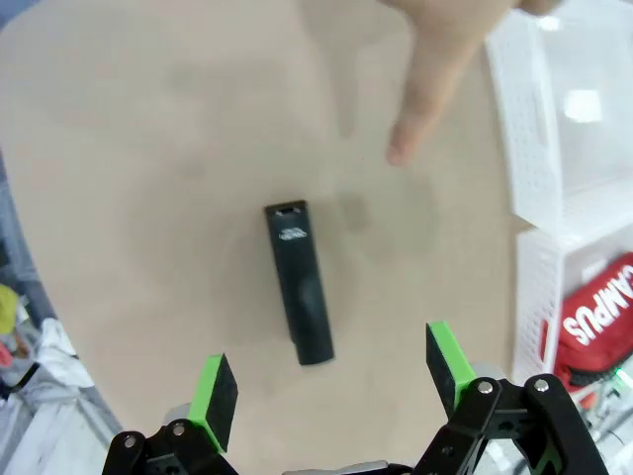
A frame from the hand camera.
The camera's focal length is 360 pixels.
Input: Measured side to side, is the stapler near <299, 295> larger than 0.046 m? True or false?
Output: False
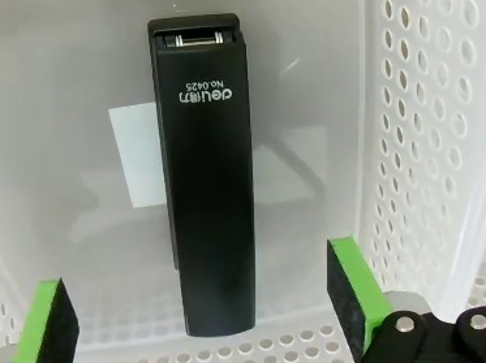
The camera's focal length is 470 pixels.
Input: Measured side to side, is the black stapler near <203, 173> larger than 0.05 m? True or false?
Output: False
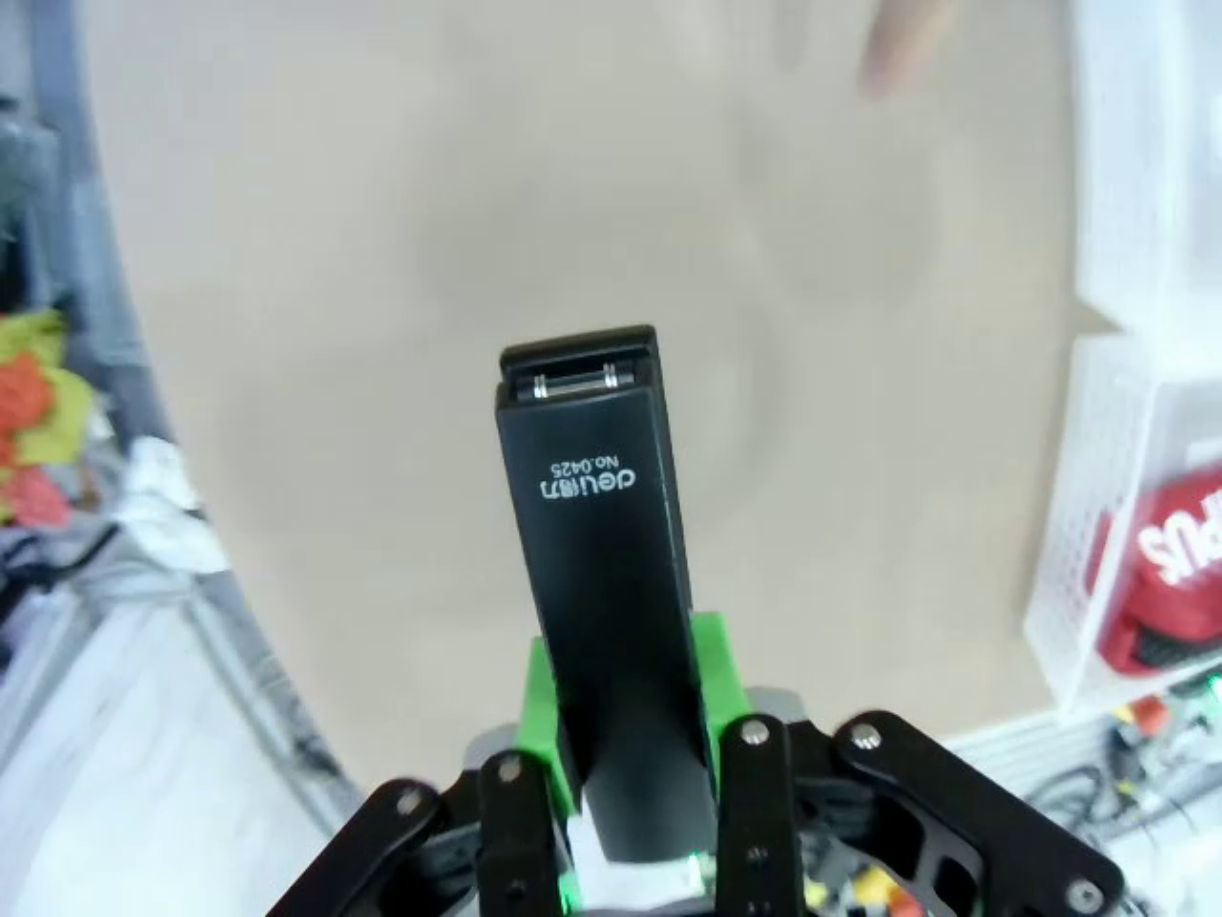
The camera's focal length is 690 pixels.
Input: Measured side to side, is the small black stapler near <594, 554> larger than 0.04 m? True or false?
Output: False
